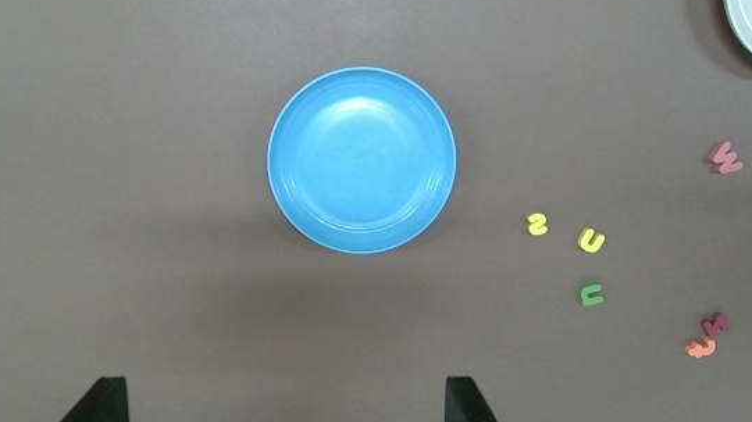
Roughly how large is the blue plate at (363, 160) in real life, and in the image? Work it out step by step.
Actual span ≈ 19.8 cm
Edge pixels: (267, 160), (456, 160)
Span in the image = 456 - 267 = 189 px
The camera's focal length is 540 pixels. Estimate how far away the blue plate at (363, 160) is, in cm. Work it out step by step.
Distance from the camera = focal length × actual span / span in the image = 540 × 19.8 / 189 = 56.6 cm
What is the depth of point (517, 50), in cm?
57.1
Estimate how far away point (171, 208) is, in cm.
60.0
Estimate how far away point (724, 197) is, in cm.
59.5
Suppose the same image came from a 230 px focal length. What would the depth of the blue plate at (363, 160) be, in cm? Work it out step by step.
Distance from the camera = focal length × actual span / span in the image = 230 × 19.8 / 189 = 24.1 cm
